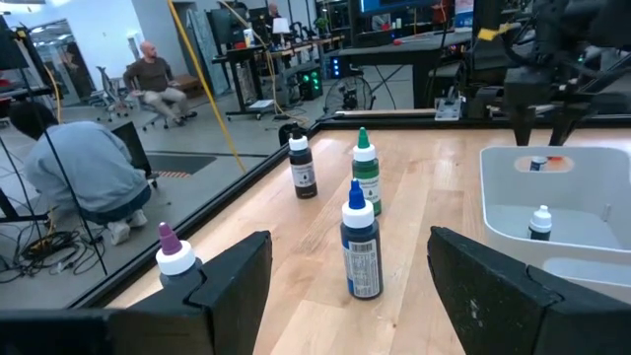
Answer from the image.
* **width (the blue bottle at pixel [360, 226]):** 1.3 inches
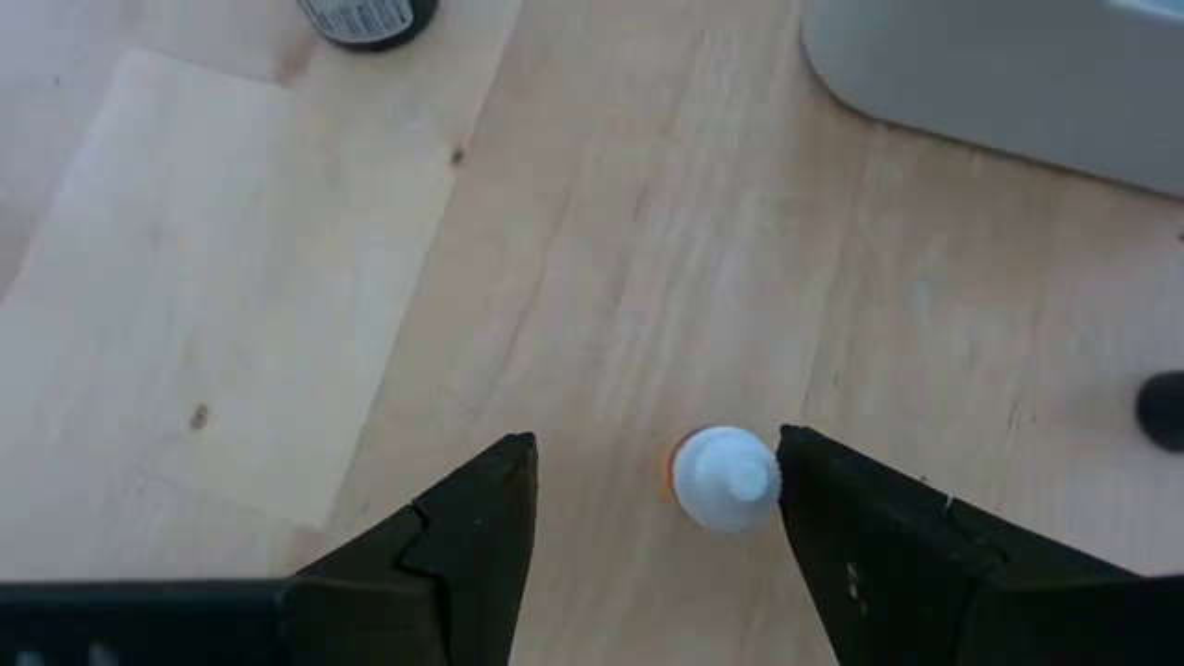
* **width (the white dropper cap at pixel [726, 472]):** 0.7 inches
